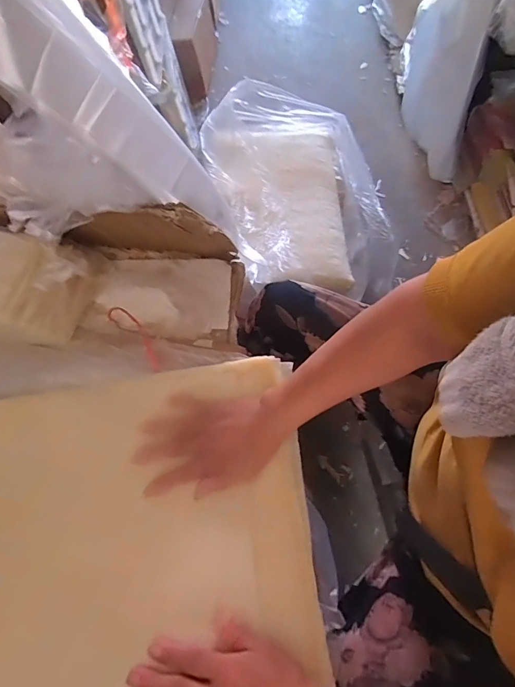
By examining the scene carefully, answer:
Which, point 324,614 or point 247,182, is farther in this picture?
point 247,182

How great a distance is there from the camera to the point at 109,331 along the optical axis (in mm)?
555

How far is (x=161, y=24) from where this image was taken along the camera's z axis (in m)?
1.096

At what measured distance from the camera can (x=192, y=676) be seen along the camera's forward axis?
0.401 metres

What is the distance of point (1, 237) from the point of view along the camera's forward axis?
0.499 metres

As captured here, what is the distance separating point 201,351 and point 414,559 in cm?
36.0

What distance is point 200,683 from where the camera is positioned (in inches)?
15.54

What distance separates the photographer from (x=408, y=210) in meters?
1.134

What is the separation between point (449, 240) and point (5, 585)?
115.8 cm

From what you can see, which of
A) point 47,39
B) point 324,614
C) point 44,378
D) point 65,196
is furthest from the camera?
point 44,378

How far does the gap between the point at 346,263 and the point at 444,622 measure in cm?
65.5

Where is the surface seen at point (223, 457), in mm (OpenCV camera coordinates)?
(-35, 124, 472)

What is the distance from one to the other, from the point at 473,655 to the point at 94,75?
67.5 cm

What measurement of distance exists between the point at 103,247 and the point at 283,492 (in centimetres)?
43.5

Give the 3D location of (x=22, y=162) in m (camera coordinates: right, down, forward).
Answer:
(-0.245, -0.195, 0.425)

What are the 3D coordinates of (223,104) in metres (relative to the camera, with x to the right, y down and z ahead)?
(-0.082, -0.590, 0.920)

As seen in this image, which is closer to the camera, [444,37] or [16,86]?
[16,86]

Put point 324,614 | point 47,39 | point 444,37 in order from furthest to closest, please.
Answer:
point 444,37 > point 324,614 > point 47,39

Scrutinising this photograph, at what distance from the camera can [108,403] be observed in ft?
1.658

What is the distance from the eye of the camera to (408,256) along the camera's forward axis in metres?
1.091

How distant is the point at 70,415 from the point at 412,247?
0.968 metres

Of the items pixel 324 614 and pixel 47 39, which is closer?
pixel 47 39

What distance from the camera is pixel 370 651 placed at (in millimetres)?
445
